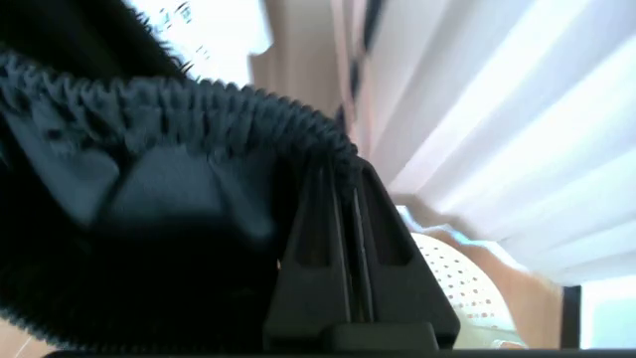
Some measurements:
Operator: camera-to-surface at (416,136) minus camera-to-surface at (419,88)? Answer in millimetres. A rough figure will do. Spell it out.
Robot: One hundred twenty-one millimetres
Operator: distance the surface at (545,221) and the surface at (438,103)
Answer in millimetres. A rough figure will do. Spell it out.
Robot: Five hundred sixty-four millimetres
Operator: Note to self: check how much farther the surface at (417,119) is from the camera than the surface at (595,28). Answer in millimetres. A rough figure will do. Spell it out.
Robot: Three hundred forty-four millimetres
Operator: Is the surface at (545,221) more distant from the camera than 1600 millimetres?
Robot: No
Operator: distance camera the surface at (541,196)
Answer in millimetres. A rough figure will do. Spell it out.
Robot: Eight hundred ninety-six millimetres
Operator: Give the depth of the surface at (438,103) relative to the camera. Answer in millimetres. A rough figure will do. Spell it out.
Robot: Seven hundred sixty-two millimetres
